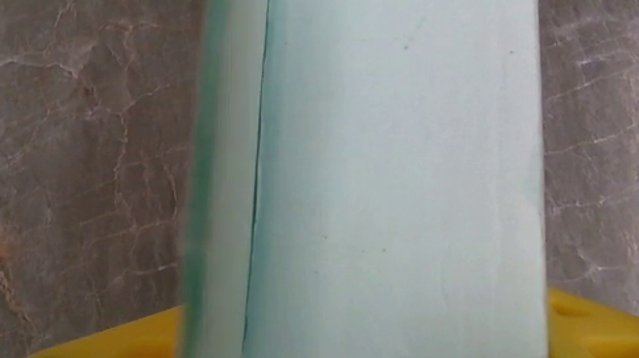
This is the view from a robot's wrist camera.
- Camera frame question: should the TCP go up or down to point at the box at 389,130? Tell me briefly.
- Nudge it up.
